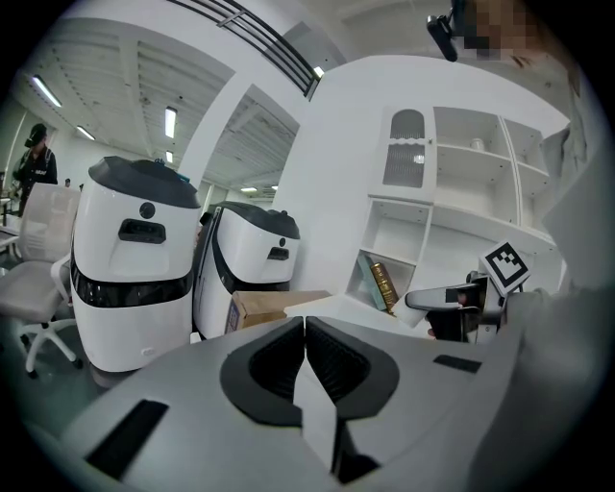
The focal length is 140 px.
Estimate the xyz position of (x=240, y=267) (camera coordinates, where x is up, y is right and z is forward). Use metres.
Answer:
(-0.106, -0.317, 0.683)

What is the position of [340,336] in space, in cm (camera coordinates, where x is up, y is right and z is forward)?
(-5.3, 2.1, 7.6)

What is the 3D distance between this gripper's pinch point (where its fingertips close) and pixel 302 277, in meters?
1.047

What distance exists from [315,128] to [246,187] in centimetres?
453.0

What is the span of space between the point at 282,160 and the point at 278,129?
1026mm

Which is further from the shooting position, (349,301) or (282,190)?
(282,190)

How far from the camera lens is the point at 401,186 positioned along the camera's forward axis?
549mm

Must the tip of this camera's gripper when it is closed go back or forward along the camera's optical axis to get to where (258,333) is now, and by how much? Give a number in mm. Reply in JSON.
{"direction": "back", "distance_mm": 32}

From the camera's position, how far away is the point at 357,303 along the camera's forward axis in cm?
60.7

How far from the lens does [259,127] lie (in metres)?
1.983

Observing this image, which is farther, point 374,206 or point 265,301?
point 374,206

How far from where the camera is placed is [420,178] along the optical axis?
498 mm

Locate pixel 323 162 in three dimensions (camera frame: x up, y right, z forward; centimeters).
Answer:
(74.7, 16.7, 118.6)

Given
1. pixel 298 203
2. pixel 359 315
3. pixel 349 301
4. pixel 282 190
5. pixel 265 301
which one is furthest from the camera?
pixel 282 190

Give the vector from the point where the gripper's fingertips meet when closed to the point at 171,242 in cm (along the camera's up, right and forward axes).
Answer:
(6.7, -50.9, 32.4)

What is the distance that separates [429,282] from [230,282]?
3.367 feet

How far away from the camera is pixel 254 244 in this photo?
27.49 inches

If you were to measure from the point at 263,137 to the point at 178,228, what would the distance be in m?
2.672

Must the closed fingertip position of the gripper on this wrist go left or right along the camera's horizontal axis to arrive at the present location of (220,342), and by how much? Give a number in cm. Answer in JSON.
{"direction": "left", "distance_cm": 5.5}

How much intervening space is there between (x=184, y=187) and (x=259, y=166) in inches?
147.08

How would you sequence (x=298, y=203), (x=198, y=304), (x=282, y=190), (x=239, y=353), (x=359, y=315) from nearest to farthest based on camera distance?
(x=239, y=353) < (x=359, y=315) < (x=198, y=304) < (x=298, y=203) < (x=282, y=190)

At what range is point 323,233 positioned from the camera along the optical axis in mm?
1081

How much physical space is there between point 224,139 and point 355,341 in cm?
340.8

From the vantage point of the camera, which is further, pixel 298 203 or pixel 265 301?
pixel 298 203

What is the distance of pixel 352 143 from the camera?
1.019 m

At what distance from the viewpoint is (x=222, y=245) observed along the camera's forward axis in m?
0.705

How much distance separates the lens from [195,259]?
84.0 centimetres
